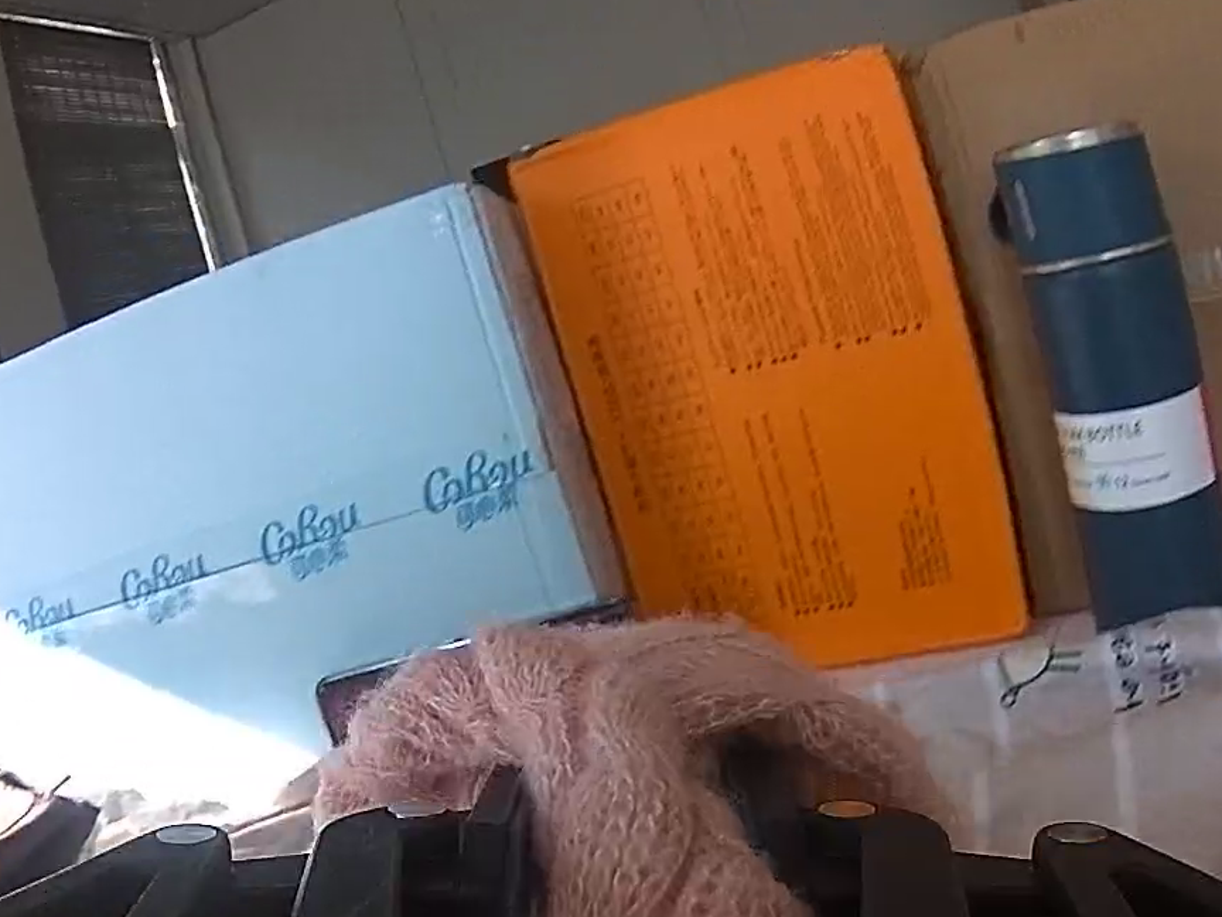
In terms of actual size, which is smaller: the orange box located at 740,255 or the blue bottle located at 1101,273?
The blue bottle.
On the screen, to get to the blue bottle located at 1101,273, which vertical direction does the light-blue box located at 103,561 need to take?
Up.
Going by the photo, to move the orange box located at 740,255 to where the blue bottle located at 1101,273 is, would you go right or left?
Right.
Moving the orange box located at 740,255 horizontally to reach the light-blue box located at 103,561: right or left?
Left.
